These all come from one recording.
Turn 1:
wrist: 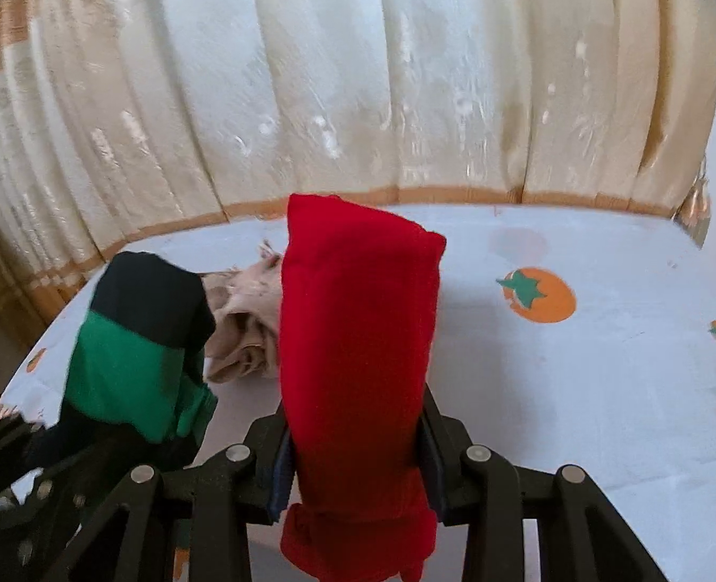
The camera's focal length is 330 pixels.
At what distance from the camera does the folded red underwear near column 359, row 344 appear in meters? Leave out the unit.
0.09
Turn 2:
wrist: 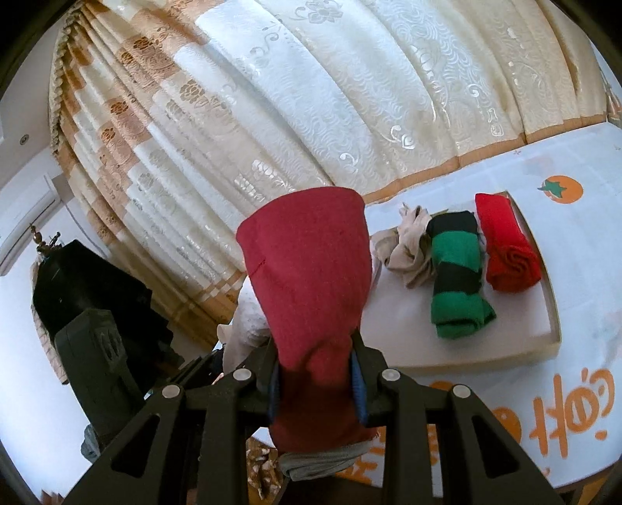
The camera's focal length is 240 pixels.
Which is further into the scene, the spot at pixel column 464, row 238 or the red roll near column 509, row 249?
spot at pixel column 464, row 238
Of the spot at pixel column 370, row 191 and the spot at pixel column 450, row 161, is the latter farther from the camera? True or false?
false
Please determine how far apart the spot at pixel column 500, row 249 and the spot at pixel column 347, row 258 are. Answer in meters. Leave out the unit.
0.20
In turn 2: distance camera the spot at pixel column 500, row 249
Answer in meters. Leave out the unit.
0.19
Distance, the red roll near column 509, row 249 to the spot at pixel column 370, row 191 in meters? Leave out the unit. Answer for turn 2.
0.45
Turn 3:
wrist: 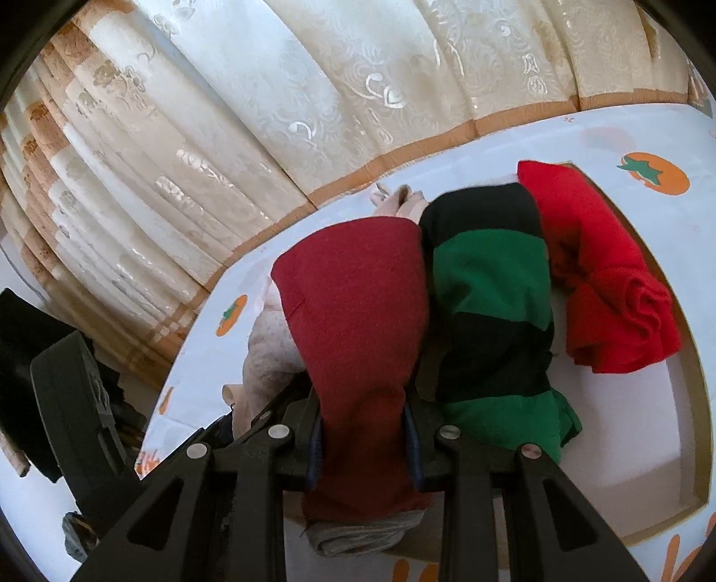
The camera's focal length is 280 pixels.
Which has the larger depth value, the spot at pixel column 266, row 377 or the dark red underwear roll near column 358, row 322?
spot at pixel column 266, row 377
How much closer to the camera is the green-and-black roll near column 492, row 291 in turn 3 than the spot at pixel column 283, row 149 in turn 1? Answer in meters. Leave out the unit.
0.36
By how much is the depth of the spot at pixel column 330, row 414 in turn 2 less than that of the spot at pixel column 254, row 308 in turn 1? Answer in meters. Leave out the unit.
0.16
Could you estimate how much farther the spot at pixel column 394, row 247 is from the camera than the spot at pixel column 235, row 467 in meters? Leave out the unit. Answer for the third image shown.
0.04
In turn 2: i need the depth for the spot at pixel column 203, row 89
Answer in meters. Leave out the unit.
0.47
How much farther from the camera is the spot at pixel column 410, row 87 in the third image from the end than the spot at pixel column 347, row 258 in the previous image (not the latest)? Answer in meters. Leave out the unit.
0.26
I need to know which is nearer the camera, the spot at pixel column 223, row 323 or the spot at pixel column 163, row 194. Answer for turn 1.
spot at pixel column 223, row 323
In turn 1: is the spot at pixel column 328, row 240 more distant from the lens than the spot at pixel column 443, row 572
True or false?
false
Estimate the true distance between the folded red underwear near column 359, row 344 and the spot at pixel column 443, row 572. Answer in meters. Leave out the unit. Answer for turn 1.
0.16
